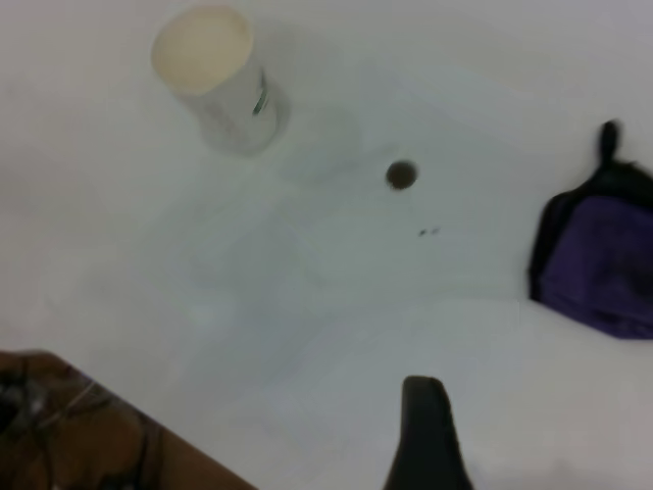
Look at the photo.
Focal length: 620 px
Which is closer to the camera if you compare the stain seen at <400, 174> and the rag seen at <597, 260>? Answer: The rag
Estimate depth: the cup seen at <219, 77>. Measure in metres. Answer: Approx. 0.508 m
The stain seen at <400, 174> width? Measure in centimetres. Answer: Approx. 3.1 cm
